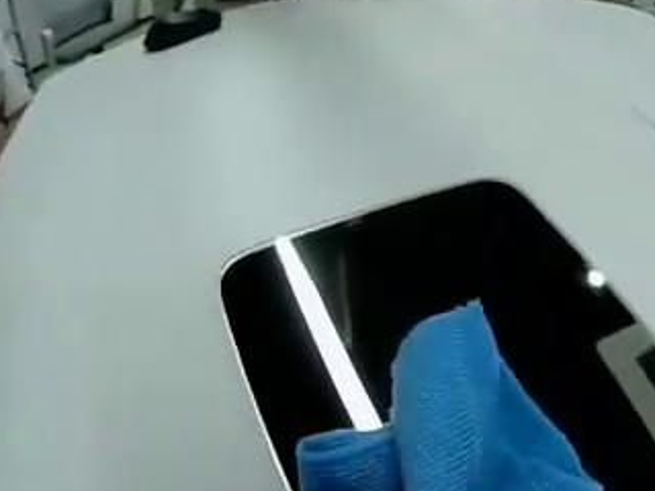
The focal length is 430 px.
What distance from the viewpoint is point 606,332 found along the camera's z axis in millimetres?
148

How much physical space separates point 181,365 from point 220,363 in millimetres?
18

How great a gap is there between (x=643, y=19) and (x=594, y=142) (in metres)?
0.720

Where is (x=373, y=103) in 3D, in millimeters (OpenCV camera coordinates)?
(29, -103, 300)

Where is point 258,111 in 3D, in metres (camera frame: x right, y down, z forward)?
(-0.052, -0.099, 0.305)

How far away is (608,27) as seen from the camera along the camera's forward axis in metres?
0.519

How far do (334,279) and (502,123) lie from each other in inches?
7.05

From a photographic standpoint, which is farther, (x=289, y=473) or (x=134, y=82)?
(x=134, y=82)

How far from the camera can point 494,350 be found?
13.1cm

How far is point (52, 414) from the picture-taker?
0.154m

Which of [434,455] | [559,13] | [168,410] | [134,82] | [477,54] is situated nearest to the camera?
[434,455]

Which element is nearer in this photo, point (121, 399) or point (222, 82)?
point (121, 399)

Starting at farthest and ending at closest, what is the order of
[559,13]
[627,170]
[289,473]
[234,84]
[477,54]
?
[559,13], [477,54], [234,84], [627,170], [289,473]

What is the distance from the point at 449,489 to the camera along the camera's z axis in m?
0.091

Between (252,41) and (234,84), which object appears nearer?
(234,84)

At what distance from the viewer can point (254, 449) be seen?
138mm

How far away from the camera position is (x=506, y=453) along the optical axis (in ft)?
0.333

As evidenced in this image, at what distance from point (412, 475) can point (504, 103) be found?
285 mm

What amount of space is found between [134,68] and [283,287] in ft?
1.301

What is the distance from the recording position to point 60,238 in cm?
23.6

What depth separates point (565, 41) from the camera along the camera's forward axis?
1.399 ft

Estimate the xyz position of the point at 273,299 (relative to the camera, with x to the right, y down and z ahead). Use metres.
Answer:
(-0.023, 0.022, 0.177)

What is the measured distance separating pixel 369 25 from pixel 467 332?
41.5cm
